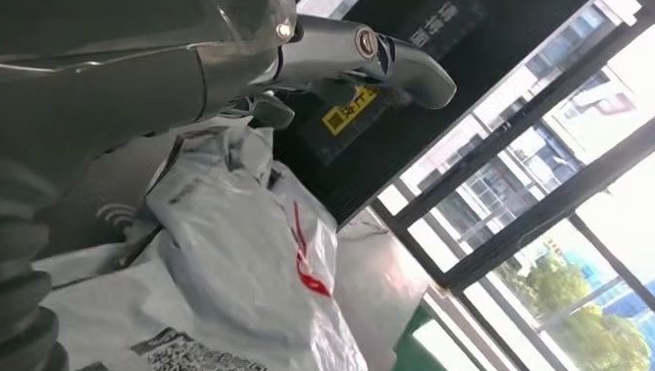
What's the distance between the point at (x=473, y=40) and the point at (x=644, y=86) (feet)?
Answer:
4 feet.
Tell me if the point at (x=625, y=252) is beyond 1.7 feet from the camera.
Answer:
Yes.
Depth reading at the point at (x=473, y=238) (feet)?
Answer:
5 feet.
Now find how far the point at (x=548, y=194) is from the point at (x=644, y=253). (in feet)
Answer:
1 foot.
